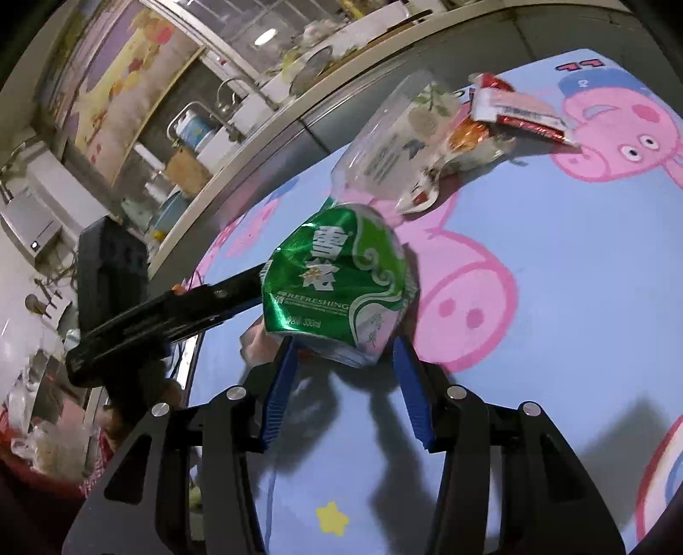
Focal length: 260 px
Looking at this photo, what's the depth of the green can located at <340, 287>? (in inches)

5.1

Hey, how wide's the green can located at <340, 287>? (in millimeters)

78

